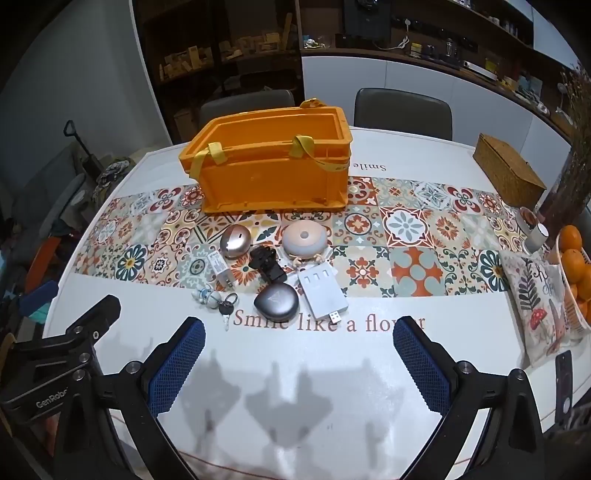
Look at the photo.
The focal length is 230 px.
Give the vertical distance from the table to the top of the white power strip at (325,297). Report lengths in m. 0.018 metres.
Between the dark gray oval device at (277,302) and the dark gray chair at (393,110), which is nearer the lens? The dark gray oval device.
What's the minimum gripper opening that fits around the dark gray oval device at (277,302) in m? 0.054 metres.
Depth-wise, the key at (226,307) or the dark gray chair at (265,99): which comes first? The key.
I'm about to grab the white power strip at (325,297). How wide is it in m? 0.047 metres.
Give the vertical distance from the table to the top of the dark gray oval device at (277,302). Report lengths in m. 0.027 metres.
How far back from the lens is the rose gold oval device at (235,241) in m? 0.358 metres.
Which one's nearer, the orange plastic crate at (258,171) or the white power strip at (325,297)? The white power strip.
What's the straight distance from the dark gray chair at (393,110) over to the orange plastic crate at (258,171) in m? 0.574 metres.
